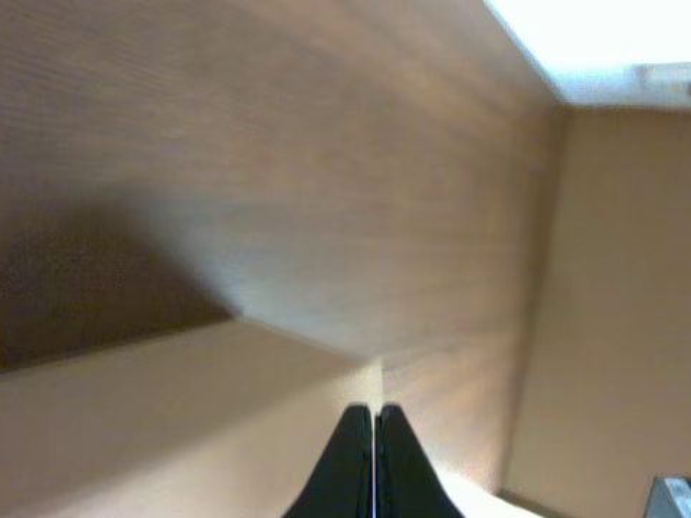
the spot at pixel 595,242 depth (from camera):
86.6 centimetres
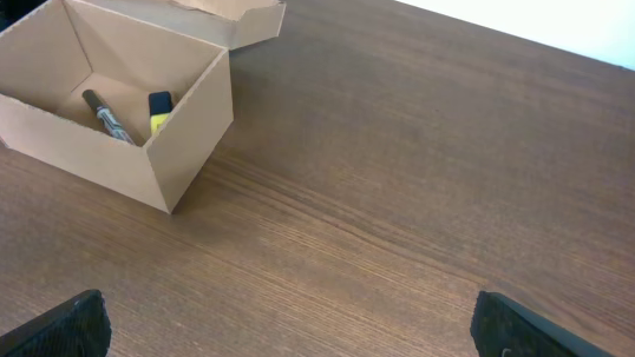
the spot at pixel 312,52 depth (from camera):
51.5 centimetres
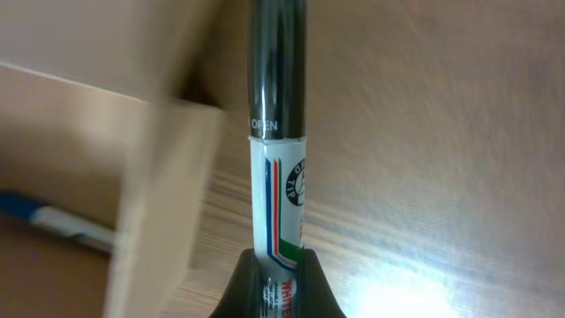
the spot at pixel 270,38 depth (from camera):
7.1 centimetres
